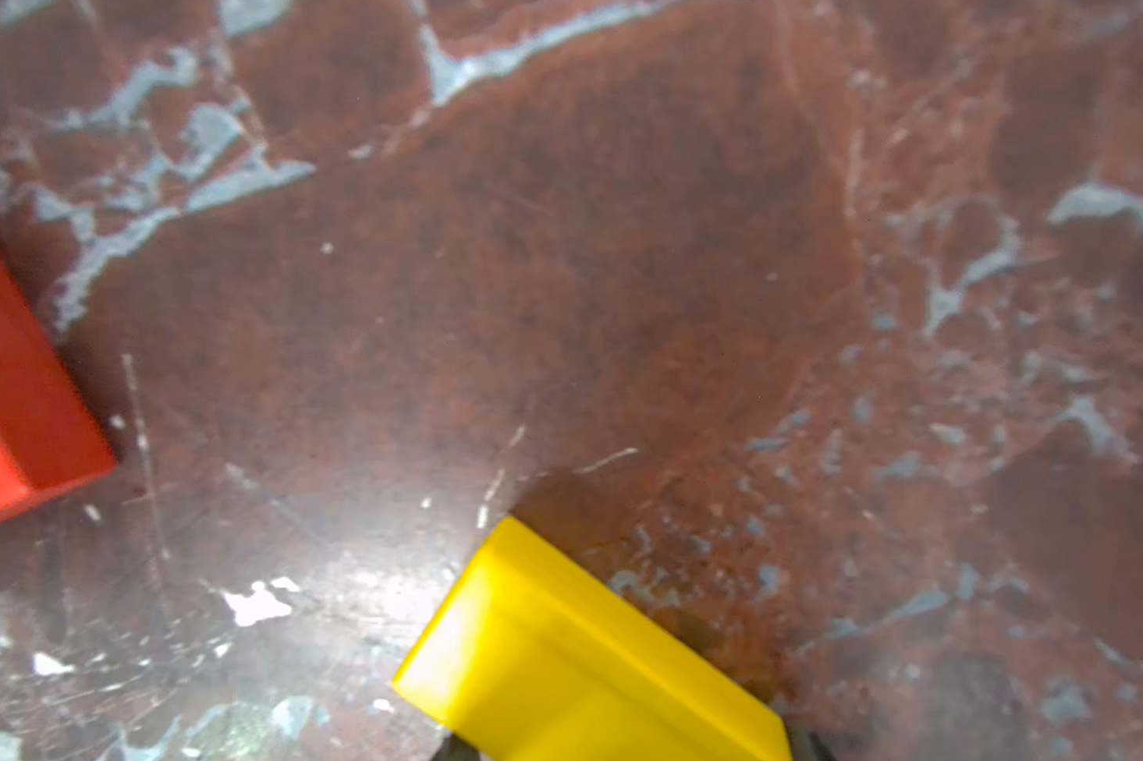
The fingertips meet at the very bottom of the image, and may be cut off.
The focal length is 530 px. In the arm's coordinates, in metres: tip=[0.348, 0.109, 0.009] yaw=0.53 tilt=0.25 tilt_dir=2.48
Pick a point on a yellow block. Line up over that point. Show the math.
Yellow block: at (542, 669)
Spot straight below the gripper: (630, 749)
Offset right in the picture ≈ -0.013 m
Offset up in the picture ≈ 0.024 m
Picture right, in the arm's axes = (cos(yaw), sin(yaw)) = (cos(0.53), sin(0.53)) = (0.863, 0.506)
Picture up, in the arm's axes = (-sin(yaw), cos(yaw)) = (-0.506, 0.863)
Move = offset right * picture right + offset up * picture up = -0.013 * (0.863, 0.506) + 0.024 * (-0.506, 0.863) = (-0.023, 0.014) m
Target = tip + move = (0.348, 0.109) + (-0.023, 0.014) = (0.325, 0.123) m
Distance to move = sqrt((-0.023)^2 + 0.014^2) = 0.027 m
Lined up to begin with (within 0.02 m)? 0.027 >= 0.02, so no
